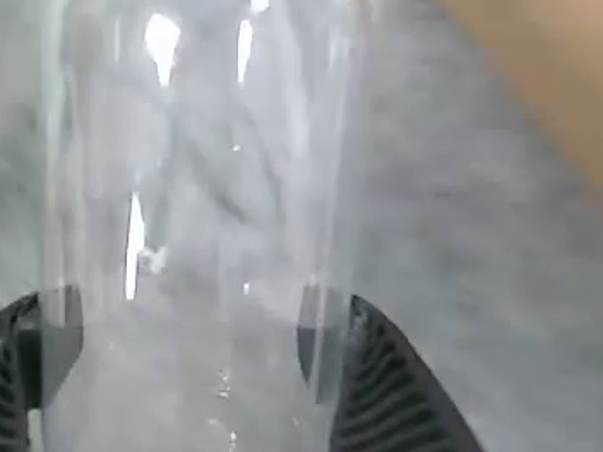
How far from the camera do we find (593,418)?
25.7 centimetres

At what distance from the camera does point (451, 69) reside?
9.60 inches

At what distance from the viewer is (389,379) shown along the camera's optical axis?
0.109 metres

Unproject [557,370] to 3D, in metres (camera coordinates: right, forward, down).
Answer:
(0.079, 0.254, 0.045)

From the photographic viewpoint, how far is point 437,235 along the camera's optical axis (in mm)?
247

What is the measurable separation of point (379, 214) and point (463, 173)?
0.029 metres

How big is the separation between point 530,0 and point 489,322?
103 mm

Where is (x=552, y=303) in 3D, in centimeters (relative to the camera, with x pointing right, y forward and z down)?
(7.8, 25.3, 2.4)

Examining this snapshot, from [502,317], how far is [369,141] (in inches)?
2.73

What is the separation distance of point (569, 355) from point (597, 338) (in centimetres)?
1.0

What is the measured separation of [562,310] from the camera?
0.830 feet

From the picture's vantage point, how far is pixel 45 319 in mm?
117

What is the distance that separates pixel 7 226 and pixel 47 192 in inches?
0.65

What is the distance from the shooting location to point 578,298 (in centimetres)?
25.3

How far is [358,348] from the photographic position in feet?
0.383

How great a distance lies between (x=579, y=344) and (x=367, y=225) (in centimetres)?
7.6

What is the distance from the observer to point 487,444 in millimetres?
254

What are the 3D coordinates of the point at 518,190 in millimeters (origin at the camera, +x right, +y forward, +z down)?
(67, 249, -11)
